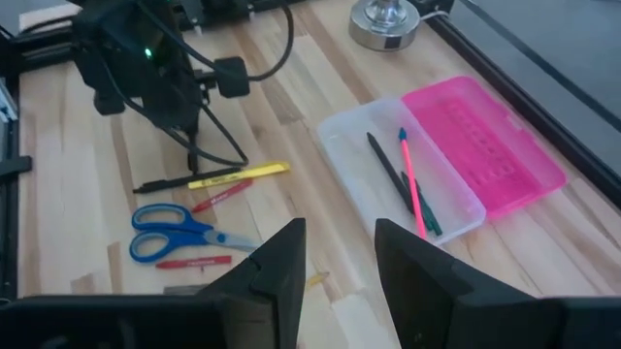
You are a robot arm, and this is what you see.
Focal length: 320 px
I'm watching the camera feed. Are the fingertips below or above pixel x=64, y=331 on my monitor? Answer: above
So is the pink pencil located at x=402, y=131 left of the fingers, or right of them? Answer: right
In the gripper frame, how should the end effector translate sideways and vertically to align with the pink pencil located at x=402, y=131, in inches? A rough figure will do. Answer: right: 5 inches, then down: 2 inches
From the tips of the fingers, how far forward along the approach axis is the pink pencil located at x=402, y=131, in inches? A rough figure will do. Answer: about 14 inches
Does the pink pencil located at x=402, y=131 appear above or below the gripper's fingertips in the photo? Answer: above
